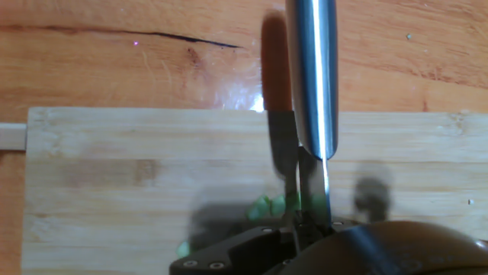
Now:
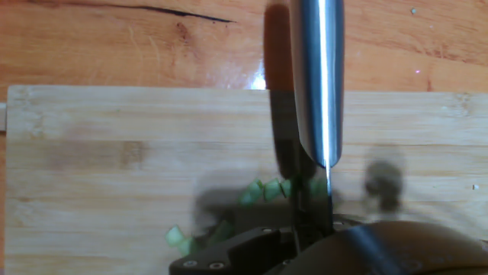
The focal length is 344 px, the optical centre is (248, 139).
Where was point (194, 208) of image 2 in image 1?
[203, 223]
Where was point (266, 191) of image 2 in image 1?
[273, 206]
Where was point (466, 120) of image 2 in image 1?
[460, 138]
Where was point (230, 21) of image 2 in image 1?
[237, 47]
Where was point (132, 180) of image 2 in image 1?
[145, 196]
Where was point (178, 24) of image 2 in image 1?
[189, 50]
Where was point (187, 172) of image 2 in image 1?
[197, 188]
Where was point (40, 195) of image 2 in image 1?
[57, 211]
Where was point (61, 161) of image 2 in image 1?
[78, 178]
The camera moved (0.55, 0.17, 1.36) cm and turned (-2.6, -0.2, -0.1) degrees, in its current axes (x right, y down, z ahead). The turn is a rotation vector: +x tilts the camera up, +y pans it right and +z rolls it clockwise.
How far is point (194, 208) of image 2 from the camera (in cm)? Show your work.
Same point in image 1: (203, 223)
Lens distortion: small
Corrected for the turn = (203, 223) rotated by (2.6, 0.2, 0.1) degrees = (205, 207)
Parallax in x = 205 - 194 = 11 px
Pixels from centre = 205 - 248 = -43 px
Depth = (focal length × move right - pixels from centre × move ahead) / parallax = (344 × 0.55 - (-43) × 1.36) / 11 = (189.2 - (-58.48)) / 11 = 247.68 / 11 = 22.5 cm
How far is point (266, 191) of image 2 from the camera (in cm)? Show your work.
Same point in image 1: (273, 206)
Lens distortion: small
Corrected for the turn = (273, 206) rotated by (2.6, 0.2, 0.1) degrees = (274, 190)
Parallax in x = 274 - 266 = 8 px, too small to triangulate
Depth ≈ 23.2 cm
